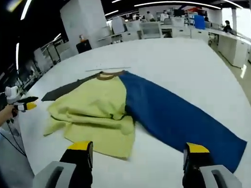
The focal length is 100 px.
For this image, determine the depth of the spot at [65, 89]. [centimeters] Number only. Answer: 45.4
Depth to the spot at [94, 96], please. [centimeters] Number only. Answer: 31.1
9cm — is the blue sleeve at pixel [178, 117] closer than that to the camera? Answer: No.
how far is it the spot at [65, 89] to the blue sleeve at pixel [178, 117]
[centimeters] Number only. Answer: 50.5
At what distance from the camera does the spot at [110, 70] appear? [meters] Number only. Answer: 0.457
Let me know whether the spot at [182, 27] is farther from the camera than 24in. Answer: Yes.
